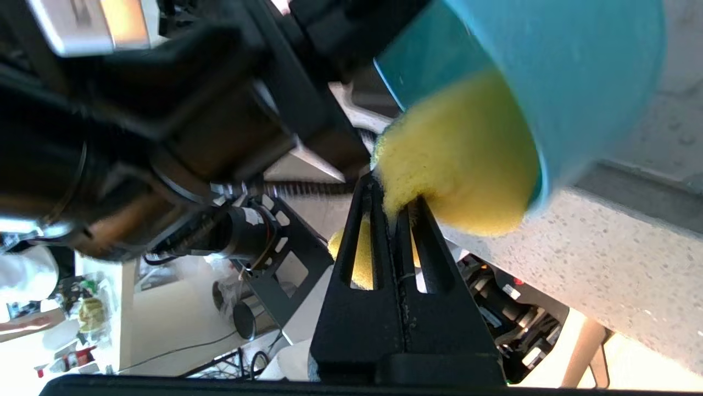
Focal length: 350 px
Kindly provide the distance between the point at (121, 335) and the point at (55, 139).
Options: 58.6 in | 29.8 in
58.6 in
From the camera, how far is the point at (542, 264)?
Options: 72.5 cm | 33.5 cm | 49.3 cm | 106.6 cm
33.5 cm
